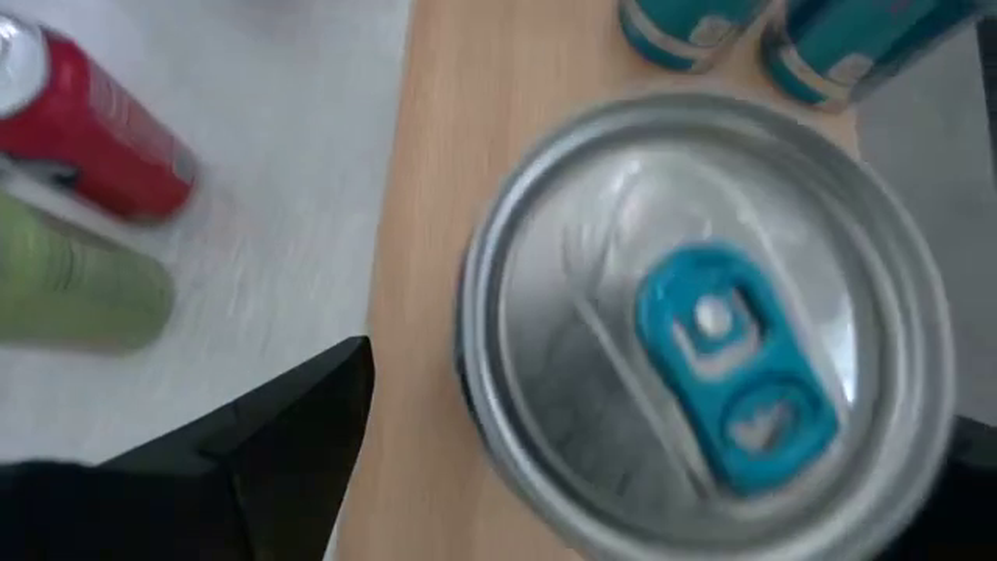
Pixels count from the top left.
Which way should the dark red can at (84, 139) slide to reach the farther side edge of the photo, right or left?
Right.
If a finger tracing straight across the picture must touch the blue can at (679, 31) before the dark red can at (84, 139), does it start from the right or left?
Right.
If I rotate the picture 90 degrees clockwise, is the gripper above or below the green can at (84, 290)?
Below.
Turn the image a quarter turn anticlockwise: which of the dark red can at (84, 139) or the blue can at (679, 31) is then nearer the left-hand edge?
The blue can.
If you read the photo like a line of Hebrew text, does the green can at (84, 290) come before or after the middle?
After.
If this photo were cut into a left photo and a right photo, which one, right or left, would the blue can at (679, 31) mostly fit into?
Right.
